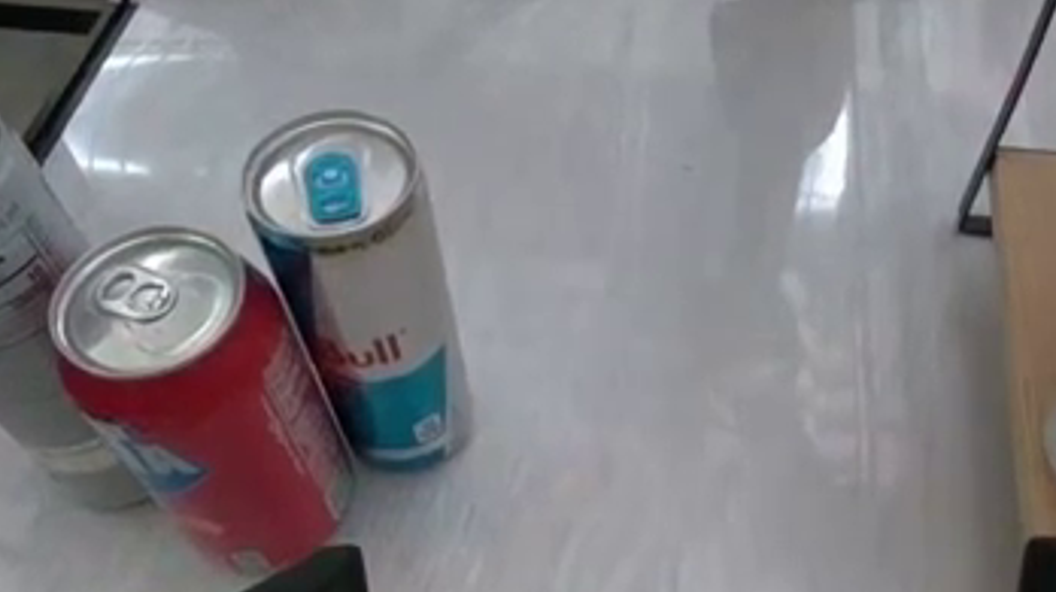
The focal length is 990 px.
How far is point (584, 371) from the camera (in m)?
0.41
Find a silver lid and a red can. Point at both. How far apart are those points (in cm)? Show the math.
Silver lid: pixel (150, 296), depth ~ 27.0 cm
Red can: pixel (183, 356), depth ~ 26.0 cm
Gap in the image plane ~ 2.2 cm
Depth gap = 27.0 - 26.0 = 1.0 cm
Total distance = sqrt(gap in the image plane**2 + depth gap**2) = sqrt(2.2**2 + 1.0**2) = 2.4 cm
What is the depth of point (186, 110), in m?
0.49
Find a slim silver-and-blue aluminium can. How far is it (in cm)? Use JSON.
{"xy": [338, 192], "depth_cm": 27.6}
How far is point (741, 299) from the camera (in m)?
0.43
